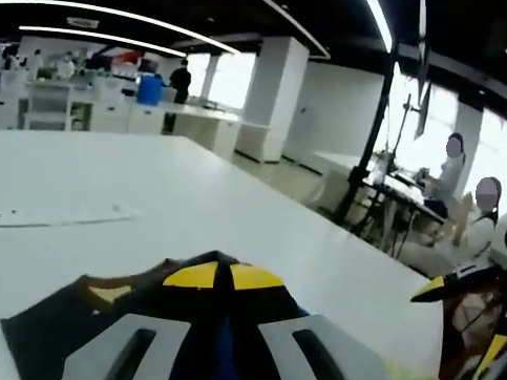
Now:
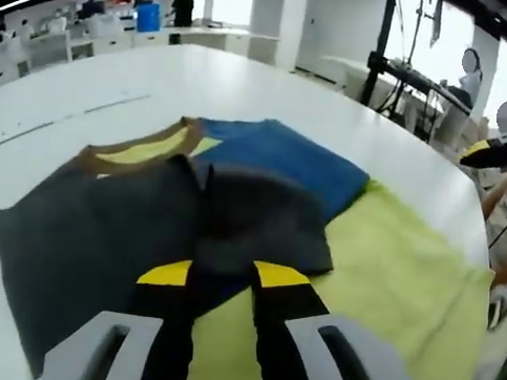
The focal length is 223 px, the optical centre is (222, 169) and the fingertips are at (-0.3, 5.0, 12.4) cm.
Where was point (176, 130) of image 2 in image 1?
[160, 273]
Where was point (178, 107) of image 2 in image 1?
[163, 240]
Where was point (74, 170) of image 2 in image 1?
[73, 297]
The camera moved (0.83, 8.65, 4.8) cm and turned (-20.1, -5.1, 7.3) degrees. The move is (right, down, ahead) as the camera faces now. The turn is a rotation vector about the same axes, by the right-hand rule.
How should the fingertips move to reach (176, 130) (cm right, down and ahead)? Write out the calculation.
Same point in image 1: (160, 273)
Lens distortion: too large to triangulate
Depth by eye ≈ 24.5 cm
Right of the camera = (x - centre x) * depth / focal length = (176 - 222) * 24.5 / 223 = -5.1 cm
Down from the camera = (y - centre y) * depth / focal length = (130 - 169) * 24.5 / 223 = -4.3 cm
Offset = (right, down, depth) - fingertips = (-5.1, -4.3, 24.5) - (-0.3, 5.0, 12.4) = (-4.8, -9.3, 12.1) cm
Would closing now pinch that exact spot? no
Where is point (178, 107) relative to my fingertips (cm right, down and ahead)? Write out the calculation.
Same point in image 1: (163, 240)
Lens distortion: too large to triangulate
Depth by eye ≈ 30.6 cm
Right of the camera ≈ -6.2 cm
Down from the camera ≈ -8.8 cm
Offset = (right, down, depth) - fingertips = (-6.2, -8.8, 30.6) - (-0.3, 5.0, 12.4) = (-5.9, -13.8, 18.2) cm
Would closing now pinch that exact spot? no
